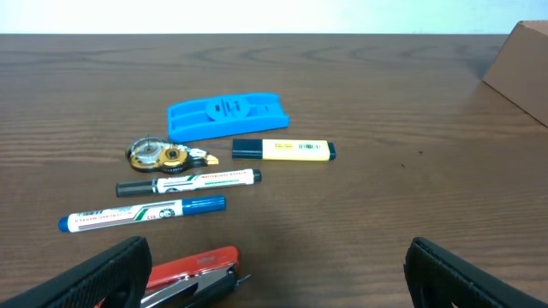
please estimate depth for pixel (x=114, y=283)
3.0 inches
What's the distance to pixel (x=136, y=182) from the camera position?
10.6 inches
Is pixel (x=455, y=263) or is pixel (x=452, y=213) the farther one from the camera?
pixel (x=452, y=213)
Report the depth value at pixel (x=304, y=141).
12.6 inches
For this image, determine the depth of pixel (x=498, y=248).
9.9 inches
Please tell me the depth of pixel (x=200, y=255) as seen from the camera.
8.4 inches
